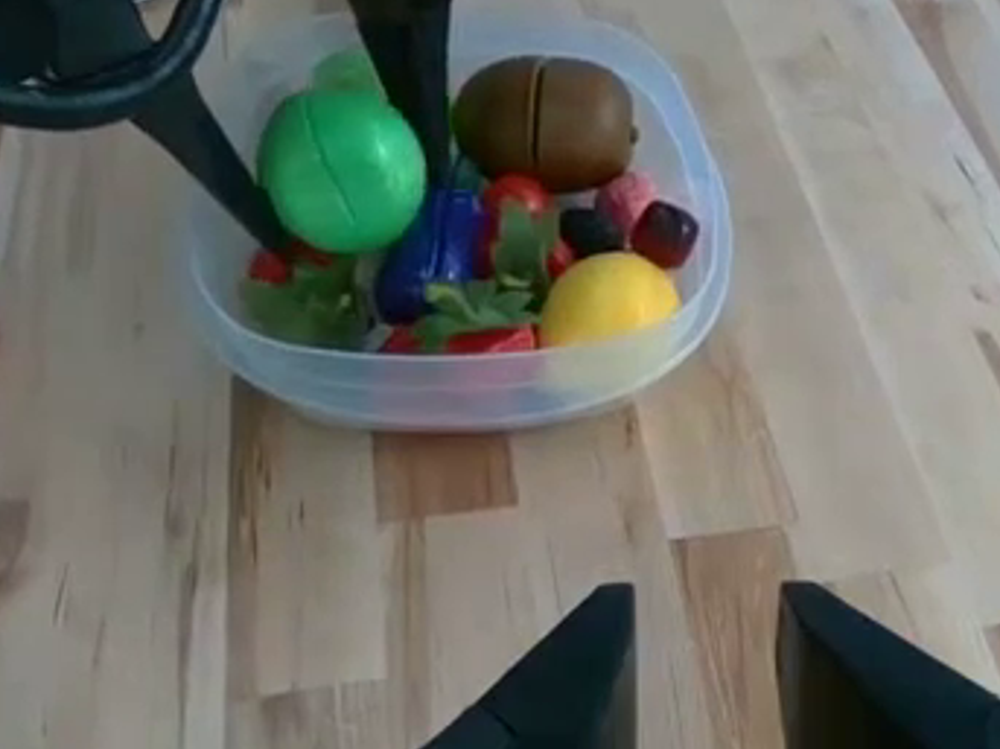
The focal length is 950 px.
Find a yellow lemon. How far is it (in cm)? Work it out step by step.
Pixel: (616, 292)
Edges: (542, 311), (670, 279)
Size in the image = √((670 − 542)² + (311 − 279)²) = 132 px
Real size ≈ 4.0 cm
Distance = focal length × real size / size in the image = 950 × 4.0 / 132 = 28.8 cm
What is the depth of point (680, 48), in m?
0.43
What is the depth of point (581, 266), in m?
0.30
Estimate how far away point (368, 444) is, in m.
0.30
